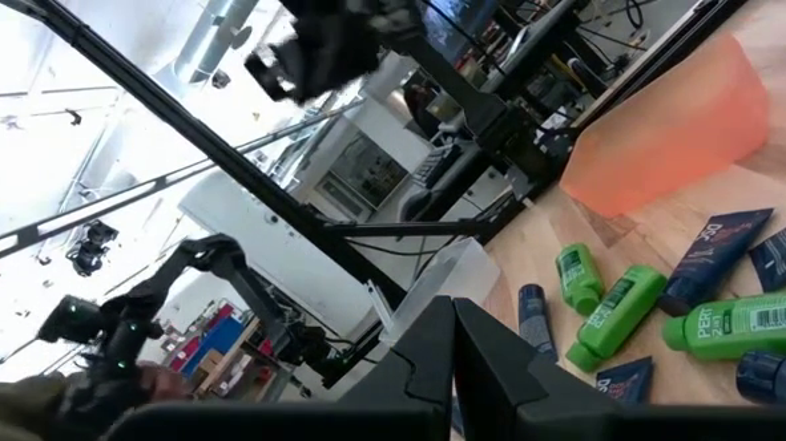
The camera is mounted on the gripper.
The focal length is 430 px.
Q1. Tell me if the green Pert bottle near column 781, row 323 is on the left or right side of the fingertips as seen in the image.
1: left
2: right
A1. 2

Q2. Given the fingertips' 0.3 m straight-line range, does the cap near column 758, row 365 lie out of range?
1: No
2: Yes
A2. 1

